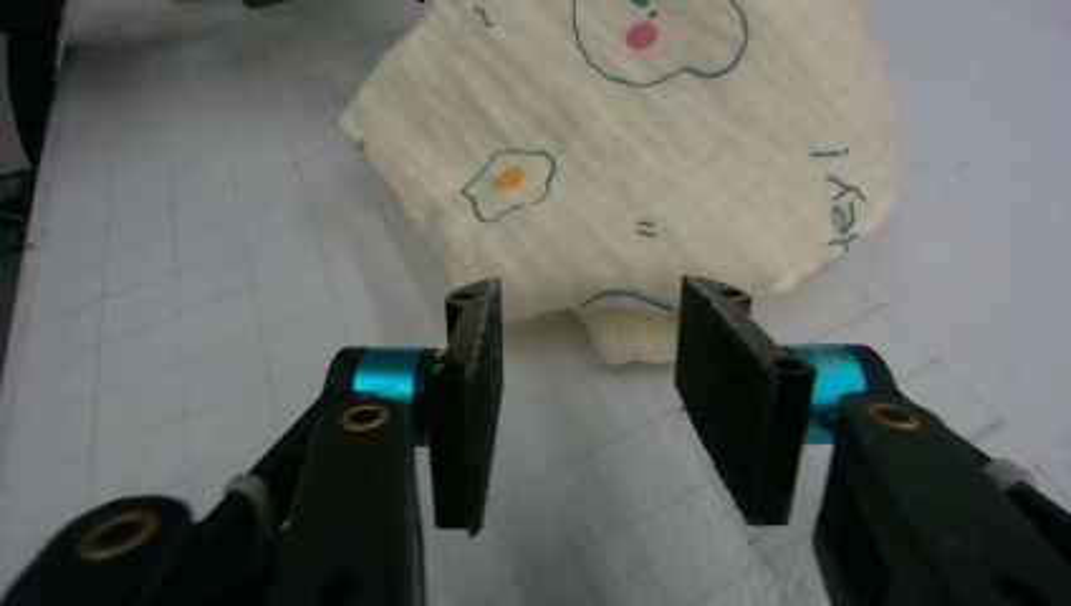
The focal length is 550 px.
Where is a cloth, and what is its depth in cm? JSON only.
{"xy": [620, 145], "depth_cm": 13.1}
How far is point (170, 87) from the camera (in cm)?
26.3
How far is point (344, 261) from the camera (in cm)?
18.4
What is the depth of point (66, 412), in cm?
15.6
